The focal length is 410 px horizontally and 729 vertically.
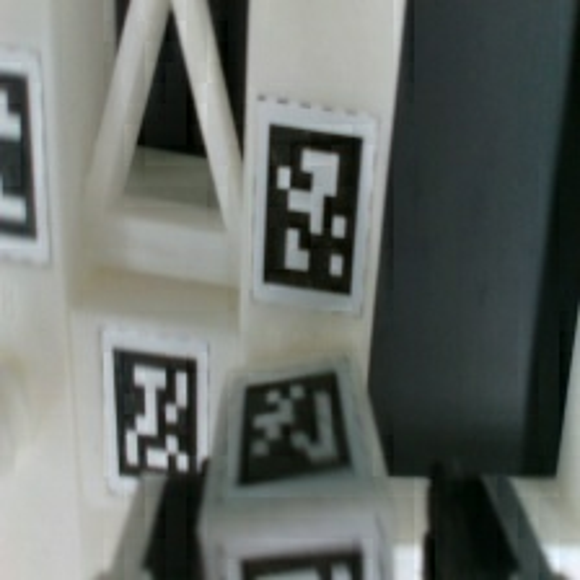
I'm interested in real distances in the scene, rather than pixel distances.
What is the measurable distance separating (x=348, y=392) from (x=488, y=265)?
0.14m

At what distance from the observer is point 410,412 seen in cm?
20.5

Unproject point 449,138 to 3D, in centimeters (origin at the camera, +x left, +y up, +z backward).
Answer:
(-6.7, 3.6, -17.8)

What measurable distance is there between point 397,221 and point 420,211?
1.0cm

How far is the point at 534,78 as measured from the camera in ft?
0.57

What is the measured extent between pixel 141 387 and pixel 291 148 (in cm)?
4.8

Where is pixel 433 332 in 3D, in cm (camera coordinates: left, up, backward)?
(-6.7, -1.3, -19.6)

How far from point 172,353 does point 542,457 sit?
192 millimetres

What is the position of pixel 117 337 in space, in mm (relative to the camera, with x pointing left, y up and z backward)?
(41, -7, -96)

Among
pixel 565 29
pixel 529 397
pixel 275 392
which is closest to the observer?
pixel 275 392

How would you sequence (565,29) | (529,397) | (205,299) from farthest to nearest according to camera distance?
(529,397), (565,29), (205,299)

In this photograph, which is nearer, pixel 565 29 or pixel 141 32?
pixel 141 32

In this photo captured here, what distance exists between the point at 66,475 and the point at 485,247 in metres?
0.17

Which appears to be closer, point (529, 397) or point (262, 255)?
point (262, 255)

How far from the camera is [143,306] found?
0.320ft

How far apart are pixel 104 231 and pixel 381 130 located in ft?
0.22

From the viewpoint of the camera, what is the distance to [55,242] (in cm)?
9.2

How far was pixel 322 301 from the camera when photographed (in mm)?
94

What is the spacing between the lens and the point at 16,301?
0.09 metres

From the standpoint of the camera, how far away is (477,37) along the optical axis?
0.17 m

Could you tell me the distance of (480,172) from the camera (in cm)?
18.1

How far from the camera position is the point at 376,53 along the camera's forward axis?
0.278 feet

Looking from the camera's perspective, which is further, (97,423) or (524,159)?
(524,159)
